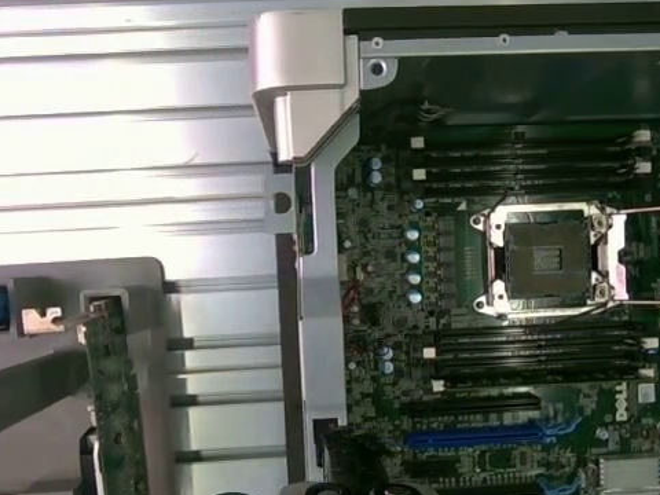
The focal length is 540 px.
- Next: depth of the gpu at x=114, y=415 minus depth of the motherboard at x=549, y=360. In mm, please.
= -53
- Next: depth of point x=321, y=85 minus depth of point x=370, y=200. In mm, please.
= -148
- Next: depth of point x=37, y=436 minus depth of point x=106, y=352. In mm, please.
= 57
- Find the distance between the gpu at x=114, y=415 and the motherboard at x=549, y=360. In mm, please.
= 278
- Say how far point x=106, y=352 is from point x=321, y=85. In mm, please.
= 196
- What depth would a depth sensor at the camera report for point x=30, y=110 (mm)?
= 377
